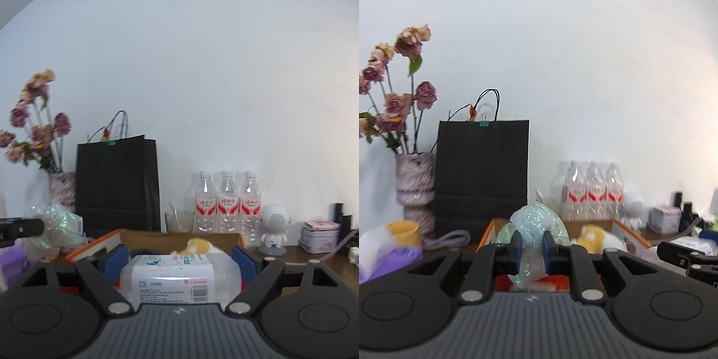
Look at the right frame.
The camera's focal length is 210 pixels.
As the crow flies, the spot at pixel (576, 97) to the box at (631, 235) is 444 mm.
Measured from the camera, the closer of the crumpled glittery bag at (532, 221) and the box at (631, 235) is the crumpled glittery bag.
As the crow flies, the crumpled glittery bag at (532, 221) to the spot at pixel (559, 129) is 518 mm.
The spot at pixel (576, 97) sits 622 mm from the camera.
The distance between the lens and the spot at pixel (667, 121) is 651 mm.
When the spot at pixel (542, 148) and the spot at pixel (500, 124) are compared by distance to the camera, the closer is the spot at pixel (500, 124).
